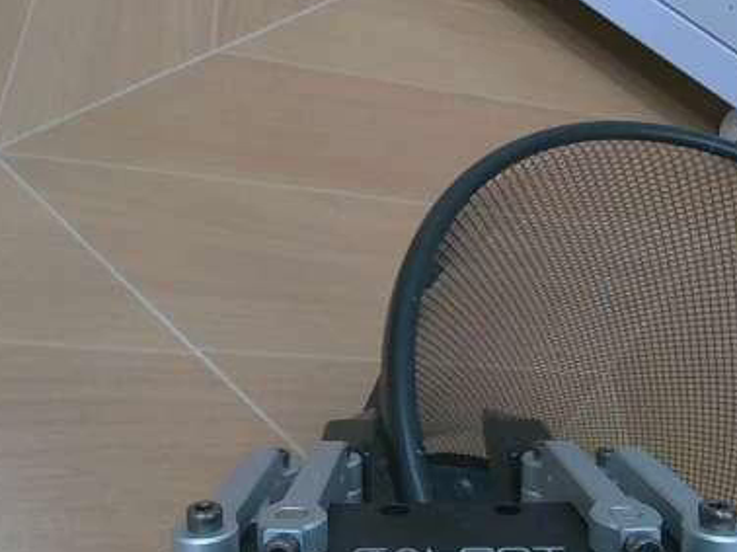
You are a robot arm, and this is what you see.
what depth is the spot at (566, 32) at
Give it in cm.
79.8 cm or so.

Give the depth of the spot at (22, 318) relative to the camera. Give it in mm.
About 456 mm.

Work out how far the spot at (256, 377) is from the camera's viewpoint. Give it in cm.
47.2 cm from the camera.

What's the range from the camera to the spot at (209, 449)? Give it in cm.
Depth: 43.7 cm.

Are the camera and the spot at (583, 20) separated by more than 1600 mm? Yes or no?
No

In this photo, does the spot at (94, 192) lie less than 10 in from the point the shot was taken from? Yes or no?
No

